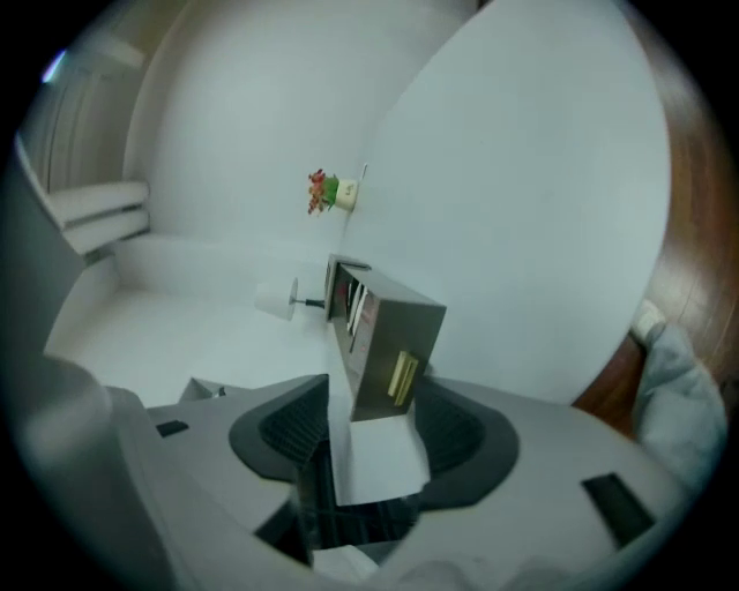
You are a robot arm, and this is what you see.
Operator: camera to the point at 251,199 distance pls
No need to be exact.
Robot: 90 centimeters.
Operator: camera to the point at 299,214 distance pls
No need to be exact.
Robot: 101 centimeters.
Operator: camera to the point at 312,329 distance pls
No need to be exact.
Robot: 105 centimeters.
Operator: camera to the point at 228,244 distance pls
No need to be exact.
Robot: 92 centimeters.
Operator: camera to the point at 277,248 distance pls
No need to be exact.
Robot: 103 centimeters.
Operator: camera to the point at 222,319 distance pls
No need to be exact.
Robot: 87 centimeters.
